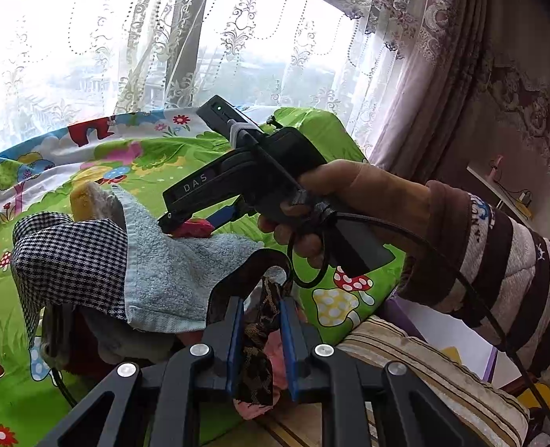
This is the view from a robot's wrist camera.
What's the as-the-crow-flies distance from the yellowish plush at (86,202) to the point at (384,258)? Approximately 25.2 centimetres.
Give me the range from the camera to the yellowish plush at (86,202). Roughly 16.4 centimetres from the viewpoint.
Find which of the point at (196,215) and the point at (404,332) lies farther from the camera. That's the point at (196,215).
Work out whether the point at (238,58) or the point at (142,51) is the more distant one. It would be the point at (238,58).
